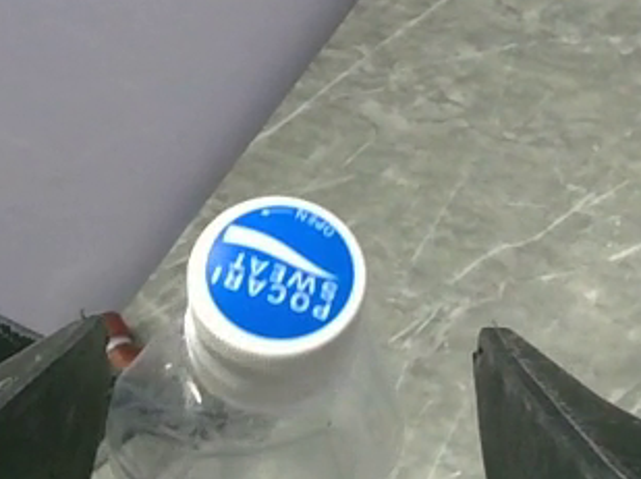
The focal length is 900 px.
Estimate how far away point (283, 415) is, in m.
0.170
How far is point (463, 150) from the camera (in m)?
0.647
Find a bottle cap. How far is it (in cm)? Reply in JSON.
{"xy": [276, 264], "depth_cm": 14.4}
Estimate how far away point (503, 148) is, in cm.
63.4
